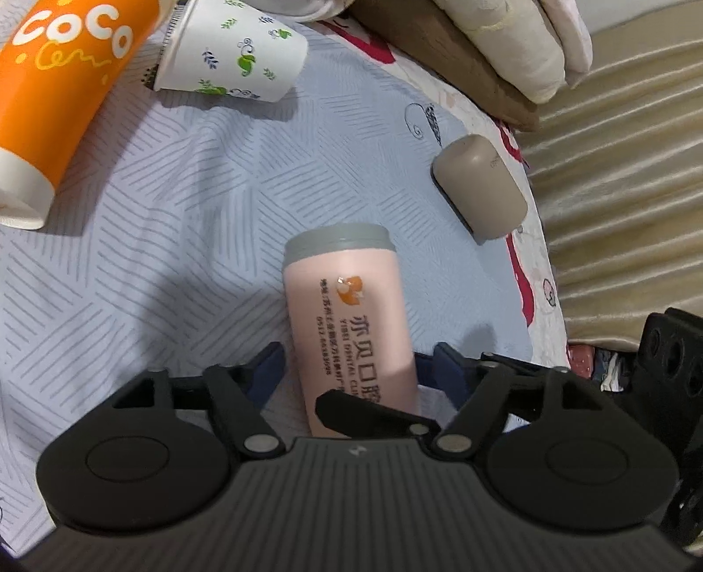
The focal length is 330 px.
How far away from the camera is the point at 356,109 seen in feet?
0.921

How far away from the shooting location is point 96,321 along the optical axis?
110 mm

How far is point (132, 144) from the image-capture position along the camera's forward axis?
13.7 cm

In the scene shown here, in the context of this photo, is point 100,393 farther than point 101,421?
Yes

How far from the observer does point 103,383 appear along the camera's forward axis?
10.4 cm

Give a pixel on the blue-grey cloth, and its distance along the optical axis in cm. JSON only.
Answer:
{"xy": [185, 229], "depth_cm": 14.6}

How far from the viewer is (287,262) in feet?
0.522

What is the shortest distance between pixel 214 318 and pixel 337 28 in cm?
38.5

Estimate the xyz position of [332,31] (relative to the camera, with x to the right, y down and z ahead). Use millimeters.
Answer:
(-28, -287, 314)

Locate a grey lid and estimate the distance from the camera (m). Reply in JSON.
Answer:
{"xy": [340, 241], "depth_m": 0.149}

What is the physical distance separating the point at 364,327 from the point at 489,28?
524 mm

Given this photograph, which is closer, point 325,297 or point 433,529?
point 433,529

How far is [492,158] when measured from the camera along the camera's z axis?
0.302m

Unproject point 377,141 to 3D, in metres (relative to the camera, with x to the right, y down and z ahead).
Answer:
(0.020, -0.123, 0.290)

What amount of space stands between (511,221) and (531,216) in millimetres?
470

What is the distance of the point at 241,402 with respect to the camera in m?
0.077

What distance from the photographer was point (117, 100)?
130 mm

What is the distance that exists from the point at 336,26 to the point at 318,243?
356mm

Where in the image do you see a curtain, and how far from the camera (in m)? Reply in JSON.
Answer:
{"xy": [615, 145], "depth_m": 0.807}

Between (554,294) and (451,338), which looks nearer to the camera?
(451,338)
